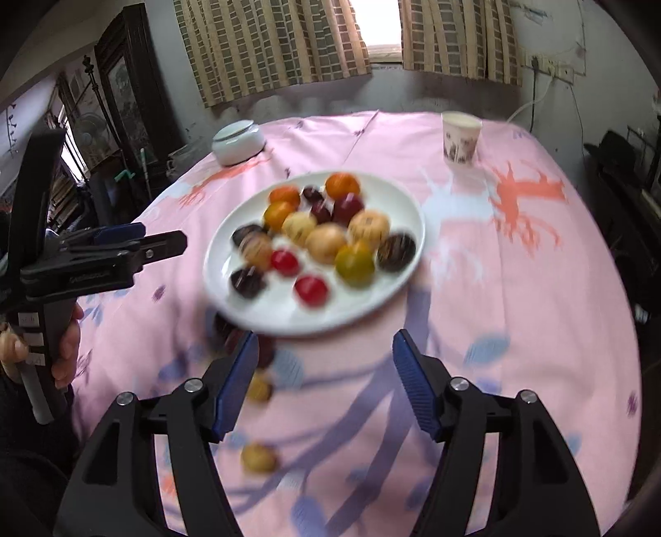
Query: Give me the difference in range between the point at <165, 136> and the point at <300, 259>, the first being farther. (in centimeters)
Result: 99 centimeters.
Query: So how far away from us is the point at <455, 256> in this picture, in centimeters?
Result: 25 centimeters.
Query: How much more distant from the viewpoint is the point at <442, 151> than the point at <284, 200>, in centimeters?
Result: 8 centimeters.
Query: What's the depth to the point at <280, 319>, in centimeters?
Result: 24 centimeters.
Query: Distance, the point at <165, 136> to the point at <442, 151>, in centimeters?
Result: 171 centimeters.
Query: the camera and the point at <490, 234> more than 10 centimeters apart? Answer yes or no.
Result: Yes.
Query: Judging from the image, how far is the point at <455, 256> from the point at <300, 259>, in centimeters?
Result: 17 centimeters.
